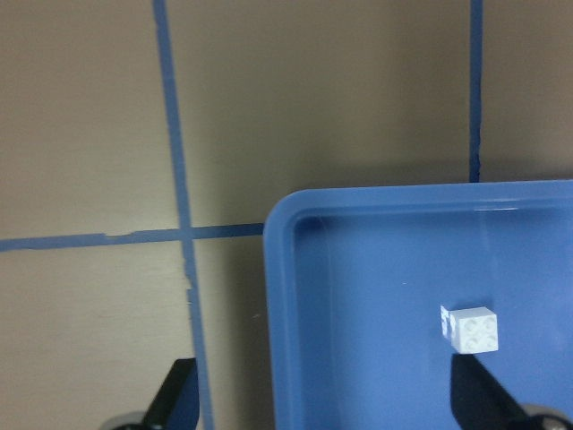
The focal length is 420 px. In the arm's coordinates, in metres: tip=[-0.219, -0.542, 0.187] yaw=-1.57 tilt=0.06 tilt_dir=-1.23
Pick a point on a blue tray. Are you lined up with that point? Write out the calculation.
Blue tray: at (364, 263)
Where the gripper would land: (293, 268)
Error right in the picture ≈ 0.061 m
Error up in the picture ≈ -0.001 m
Picture right, in the arm's axes = (cos(yaw), sin(yaw)) = (cos(-1.57), sin(-1.57)) = (0.001, -1.000)
Picture up, in the arm's axes = (-sin(yaw), cos(yaw)) = (1.000, 0.001)
Move = error right * picture right + error up * picture up = 0.061 * (0.001, -1.000) + (-0.001) * (1.000, 0.001) = (-0.001, -0.061) m
Goal = tip + move = (-0.219, -0.542) + (-0.001, -0.061) = (-0.220, -0.603) m
Length of the move = sqrt((-0.001)^2 + (-0.061)^2) = 0.061 m
Lined up (within 0.02 m)? 0.061 >= 0.02, so no
